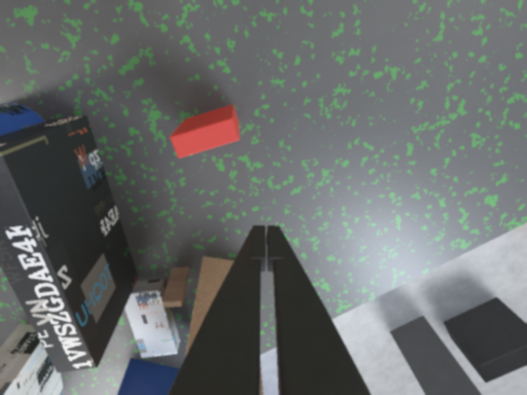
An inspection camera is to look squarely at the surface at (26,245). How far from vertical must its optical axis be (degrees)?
0

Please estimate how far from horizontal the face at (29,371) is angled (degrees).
90

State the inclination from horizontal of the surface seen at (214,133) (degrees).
0

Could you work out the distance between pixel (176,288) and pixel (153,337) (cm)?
9

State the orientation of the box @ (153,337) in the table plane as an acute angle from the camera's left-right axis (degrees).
85

